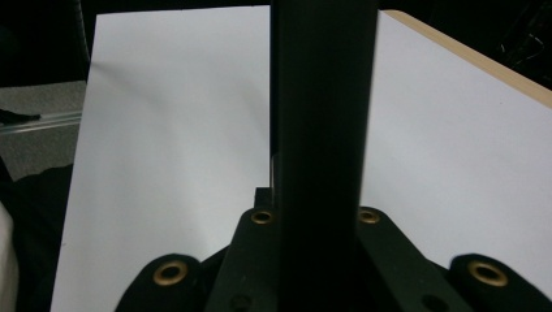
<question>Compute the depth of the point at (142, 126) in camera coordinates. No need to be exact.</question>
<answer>I'd say 26 centimetres.</answer>
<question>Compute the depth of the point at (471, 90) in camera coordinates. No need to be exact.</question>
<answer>I'd say 35 centimetres.</answer>
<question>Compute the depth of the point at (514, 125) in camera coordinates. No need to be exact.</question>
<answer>I'd say 30 centimetres.</answer>
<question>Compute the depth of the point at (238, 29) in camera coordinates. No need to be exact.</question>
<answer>I'd say 44 centimetres.</answer>
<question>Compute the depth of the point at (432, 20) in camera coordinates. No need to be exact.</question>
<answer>I'd say 140 centimetres.</answer>
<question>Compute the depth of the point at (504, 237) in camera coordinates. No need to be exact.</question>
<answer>I'd say 20 centimetres.</answer>
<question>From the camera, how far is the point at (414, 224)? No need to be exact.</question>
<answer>Roughly 21 centimetres.</answer>
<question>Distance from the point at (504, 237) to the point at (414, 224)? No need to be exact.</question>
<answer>About 6 centimetres, straight-line.</answer>
